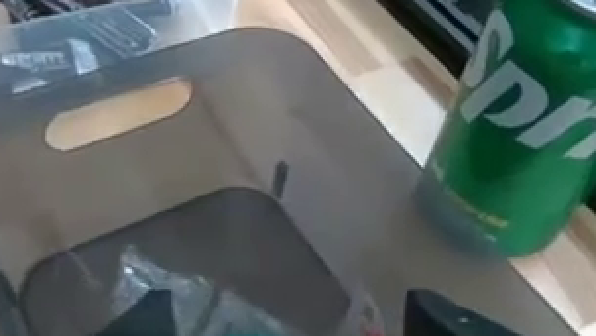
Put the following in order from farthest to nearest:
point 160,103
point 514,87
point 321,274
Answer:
1. point 321,274
2. point 160,103
3. point 514,87

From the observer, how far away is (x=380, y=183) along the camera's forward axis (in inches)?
11.06

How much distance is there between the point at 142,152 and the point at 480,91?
13.0 cm

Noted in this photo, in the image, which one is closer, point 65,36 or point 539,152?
point 539,152

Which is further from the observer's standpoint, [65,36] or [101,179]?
[65,36]

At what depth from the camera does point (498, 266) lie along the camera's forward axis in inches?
11.07

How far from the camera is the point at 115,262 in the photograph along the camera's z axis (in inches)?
10.23

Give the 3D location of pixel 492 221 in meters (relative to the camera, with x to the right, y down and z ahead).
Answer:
(0.078, 0.022, 0.266)

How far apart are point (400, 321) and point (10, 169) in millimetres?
158

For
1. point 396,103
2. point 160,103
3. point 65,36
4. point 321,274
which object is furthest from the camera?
point 396,103

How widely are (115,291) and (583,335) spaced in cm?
19.1

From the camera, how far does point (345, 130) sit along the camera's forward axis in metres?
0.247

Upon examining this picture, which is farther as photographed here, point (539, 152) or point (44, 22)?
point (44, 22)

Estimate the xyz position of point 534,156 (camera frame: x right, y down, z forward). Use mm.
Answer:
(83, -4, 235)

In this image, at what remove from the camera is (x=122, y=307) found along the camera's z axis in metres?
0.247

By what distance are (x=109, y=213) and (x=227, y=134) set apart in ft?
0.195

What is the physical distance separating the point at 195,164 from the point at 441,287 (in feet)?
0.379

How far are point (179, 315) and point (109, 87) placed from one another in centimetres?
8.8

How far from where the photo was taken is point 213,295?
9.86 inches

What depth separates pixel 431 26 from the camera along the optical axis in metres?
0.376

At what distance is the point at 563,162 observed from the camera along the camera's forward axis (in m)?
0.234

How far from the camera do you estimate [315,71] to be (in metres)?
0.240

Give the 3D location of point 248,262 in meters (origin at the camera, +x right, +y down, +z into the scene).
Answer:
(-0.021, 0.040, 0.268)
